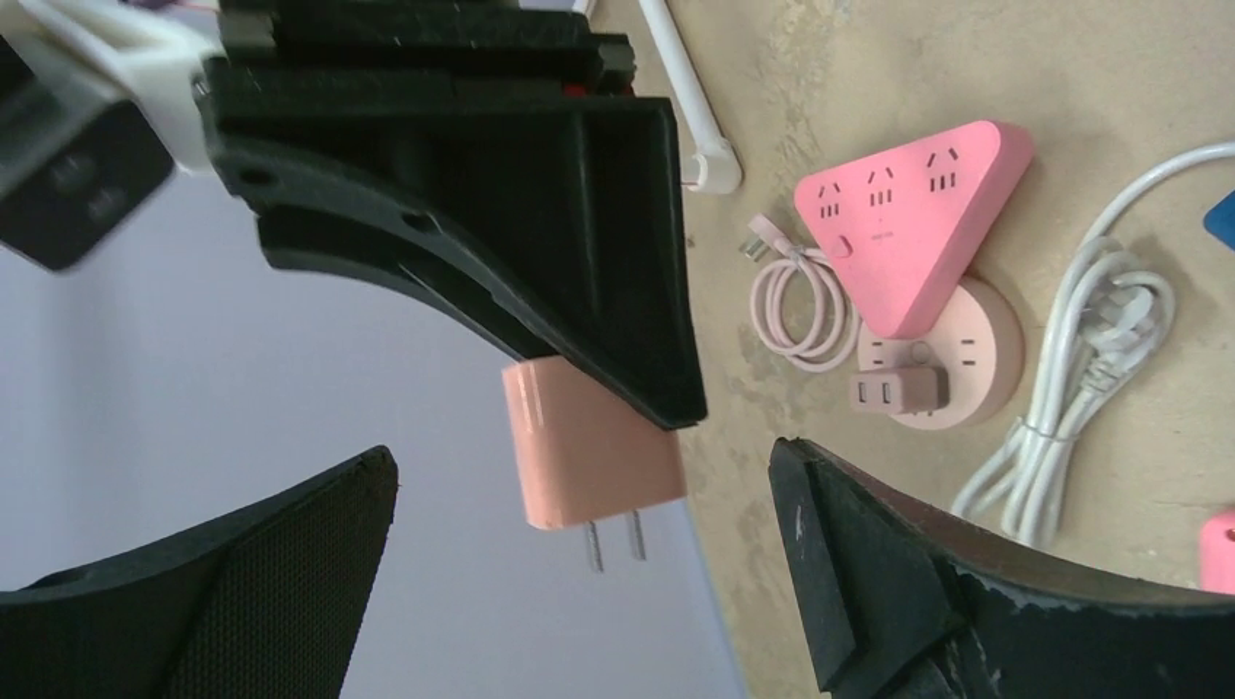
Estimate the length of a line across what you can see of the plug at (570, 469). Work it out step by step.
Real size ≈ 3.8 cm
Edges: (533, 526), (619, 398)
Size in the image = √((619 - 533)² + (526 - 398)²) = 154 px
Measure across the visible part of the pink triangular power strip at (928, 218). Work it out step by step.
Real size ≈ 9.1 cm
Edges: (904, 145), (952, 290)
Size in the image = √((952 - 904)² + (290 - 145)²) = 153 px
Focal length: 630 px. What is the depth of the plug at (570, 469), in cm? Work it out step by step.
Depth = focal length × real size / size in the image = 630 × 3.8 / 154 = 15.5 cm
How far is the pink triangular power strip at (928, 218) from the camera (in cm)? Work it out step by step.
Depth = focal length × real size / size in the image = 630 × 9.1 / 153 = 37.5 cm
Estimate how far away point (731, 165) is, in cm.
56.9
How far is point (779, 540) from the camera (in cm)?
57.6
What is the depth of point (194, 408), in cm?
59.3
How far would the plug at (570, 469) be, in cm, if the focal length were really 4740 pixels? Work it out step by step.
Depth = focal length × real size / size in the image = 4740 × 3.8 / 154 = 117.0 cm
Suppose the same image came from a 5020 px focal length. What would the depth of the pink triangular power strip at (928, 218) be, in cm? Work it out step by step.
Depth = focal length × real size / size in the image = 5020 × 9.1 / 153 = 298.6 cm
